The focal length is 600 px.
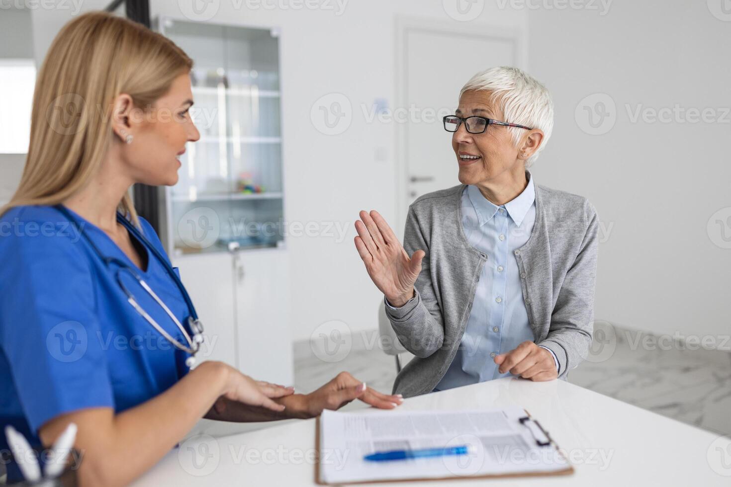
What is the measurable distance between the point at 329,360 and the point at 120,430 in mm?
3244

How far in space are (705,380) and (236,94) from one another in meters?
3.25

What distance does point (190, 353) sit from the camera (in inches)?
46.1

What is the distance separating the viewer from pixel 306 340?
4191 millimetres

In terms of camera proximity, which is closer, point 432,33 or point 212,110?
point 212,110

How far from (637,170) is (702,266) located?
2.60ft

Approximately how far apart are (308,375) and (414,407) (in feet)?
8.60

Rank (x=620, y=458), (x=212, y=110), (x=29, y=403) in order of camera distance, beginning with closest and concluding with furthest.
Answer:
(x=29, y=403)
(x=620, y=458)
(x=212, y=110)

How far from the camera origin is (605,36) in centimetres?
434

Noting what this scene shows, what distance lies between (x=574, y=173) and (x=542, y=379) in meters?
3.61

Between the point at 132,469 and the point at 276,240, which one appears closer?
the point at 132,469

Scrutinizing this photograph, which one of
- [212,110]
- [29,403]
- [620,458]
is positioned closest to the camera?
[29,403]

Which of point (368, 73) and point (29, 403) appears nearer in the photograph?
point (29, 403)

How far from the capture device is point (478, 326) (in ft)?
5.61

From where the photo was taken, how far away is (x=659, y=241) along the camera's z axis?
4070 millimetres

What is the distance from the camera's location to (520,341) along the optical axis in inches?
67.0

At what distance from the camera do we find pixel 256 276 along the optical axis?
3.42 meters

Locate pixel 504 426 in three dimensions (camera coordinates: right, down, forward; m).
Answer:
(0.25, 0.33, 1.07)

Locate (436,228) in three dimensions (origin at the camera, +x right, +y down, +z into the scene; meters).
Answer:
(0.21, -0.04, 1.75)

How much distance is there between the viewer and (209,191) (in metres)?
3.52

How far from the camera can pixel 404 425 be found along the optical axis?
1.08 meters

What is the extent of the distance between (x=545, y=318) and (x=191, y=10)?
3.01 meters

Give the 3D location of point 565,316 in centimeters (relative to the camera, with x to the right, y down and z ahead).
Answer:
(55, 20, 165)
